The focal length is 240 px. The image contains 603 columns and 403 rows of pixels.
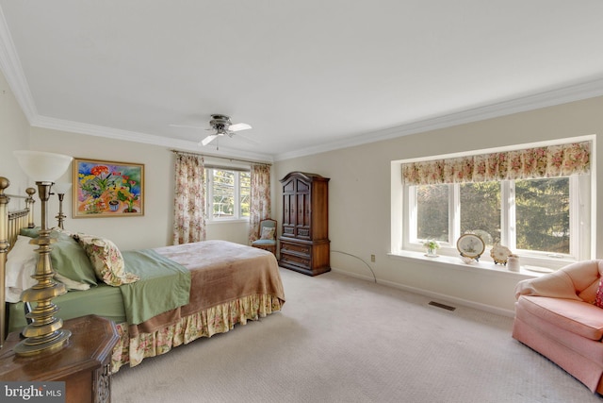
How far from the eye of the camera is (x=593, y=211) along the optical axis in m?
2.46

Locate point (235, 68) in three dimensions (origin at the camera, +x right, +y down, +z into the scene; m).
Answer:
(-0.55, -1.11, 2.04)

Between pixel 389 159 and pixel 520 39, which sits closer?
pixel 520 39

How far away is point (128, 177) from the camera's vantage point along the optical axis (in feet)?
12.6

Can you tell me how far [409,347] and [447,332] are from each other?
0.54 metres

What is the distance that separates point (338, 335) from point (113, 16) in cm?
301

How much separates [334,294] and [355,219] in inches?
55.5

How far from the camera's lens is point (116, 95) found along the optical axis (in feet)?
8.34

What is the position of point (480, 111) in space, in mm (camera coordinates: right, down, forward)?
(2137, -1071, 2928)

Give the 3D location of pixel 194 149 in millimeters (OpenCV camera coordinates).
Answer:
(-1962, -951, 4488)

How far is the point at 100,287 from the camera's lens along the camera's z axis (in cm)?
180

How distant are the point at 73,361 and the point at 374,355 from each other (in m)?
2.02

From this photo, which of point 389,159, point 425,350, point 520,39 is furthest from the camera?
point 389,159

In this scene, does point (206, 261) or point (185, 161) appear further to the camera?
point (185, 161)

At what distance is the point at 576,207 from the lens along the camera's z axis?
8.81 ft

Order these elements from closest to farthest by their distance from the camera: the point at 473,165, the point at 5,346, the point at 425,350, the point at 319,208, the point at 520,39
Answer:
the point at 5,346
the point at 520,39
the point at 425,350
the point at 473,165
the point at 319,208

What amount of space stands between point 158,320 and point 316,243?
2.83 m

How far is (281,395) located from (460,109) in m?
3.44

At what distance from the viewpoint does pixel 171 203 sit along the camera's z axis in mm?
4281

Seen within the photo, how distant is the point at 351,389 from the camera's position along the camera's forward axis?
1.72 meters

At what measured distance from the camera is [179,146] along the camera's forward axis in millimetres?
4320

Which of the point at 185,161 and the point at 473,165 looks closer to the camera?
the point at 473,165

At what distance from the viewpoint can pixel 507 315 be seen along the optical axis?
2795 mm
